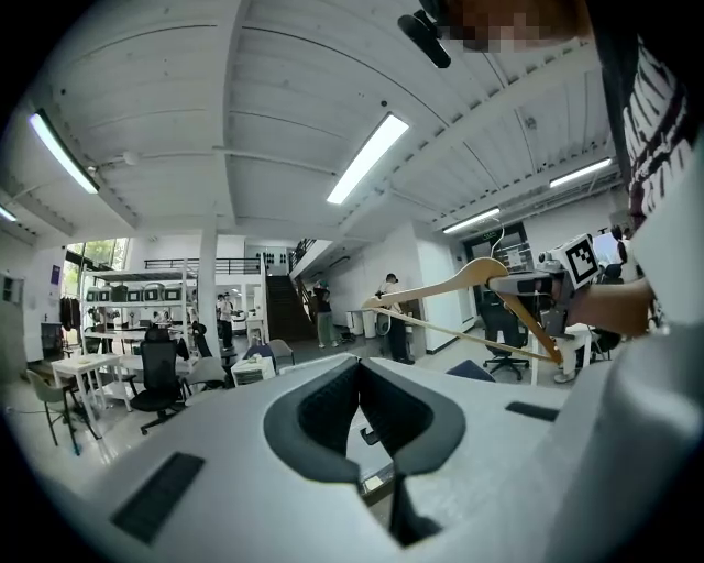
Which one is deeper in the image, the spot at pixel (272, 338) or the spot at pixel (504, 317)?
=> spot at pixel (272, 338)
Which one is deeper in the image, the spot at pixel (344, 159) or the spot at pixel (359, 198)?
=> spot at pixel (359, 198)
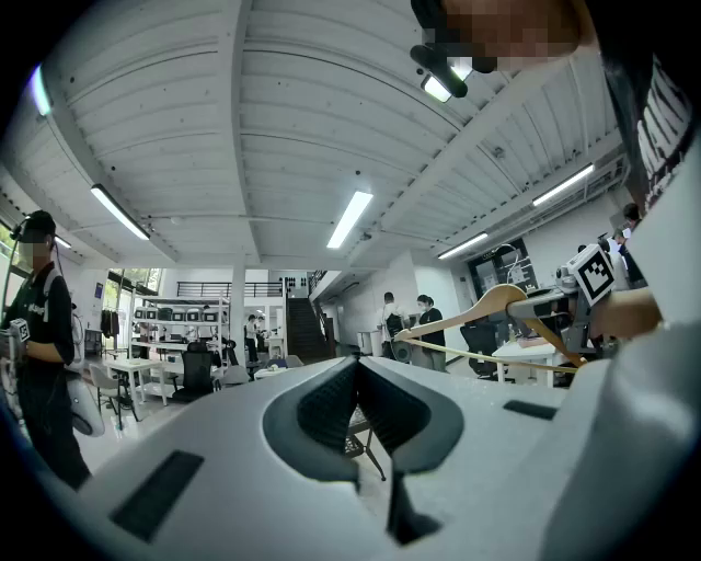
Which one is deeper in the image, the spot at pixel (423, 201) or the spot at pixel (399, 137)?
=> spot at pixel (423, 201)
Which one is deeper in the image, the spot at pixel (418, 273) or the spot at pixel (468, 266)?
=> spot at pixel (468, 266)
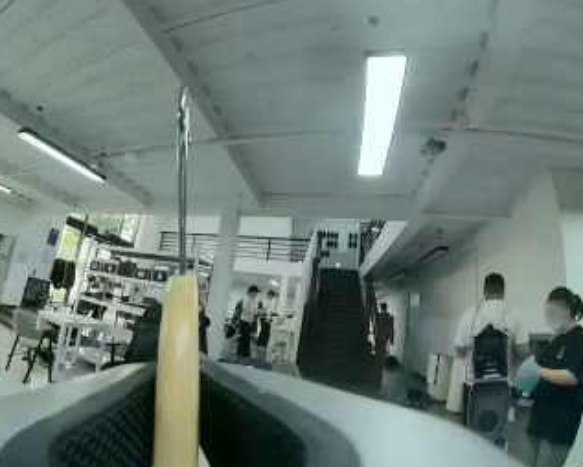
Which one is deeper in the image, the spot at pixel (240, 151) or the spot at pixel (149, 182)?
=> spot at pixel (149, 182)
Which one is deeper in the image, the spot at pixel (344, 135) or the spot at pixel (420, 223)?
=> spot at pixel (420, 223)
